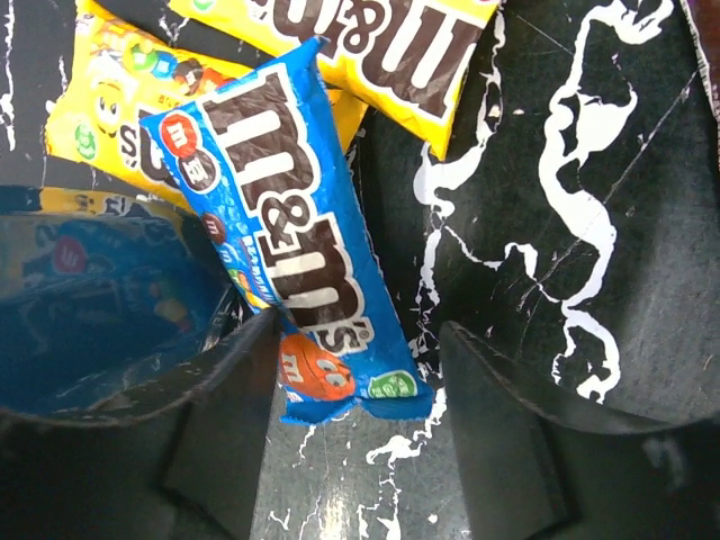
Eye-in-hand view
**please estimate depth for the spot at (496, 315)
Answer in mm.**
Estimated at 148 mm.

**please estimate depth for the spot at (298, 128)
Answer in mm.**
Estimated at 113 mm.

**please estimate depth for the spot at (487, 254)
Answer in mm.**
Estimated at 146 mm.

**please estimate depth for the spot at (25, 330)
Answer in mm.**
Estimated at 94 mm.

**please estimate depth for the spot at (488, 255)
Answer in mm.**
Estimated at 146 mm.

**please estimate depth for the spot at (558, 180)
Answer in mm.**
Estimated at 135 mm.

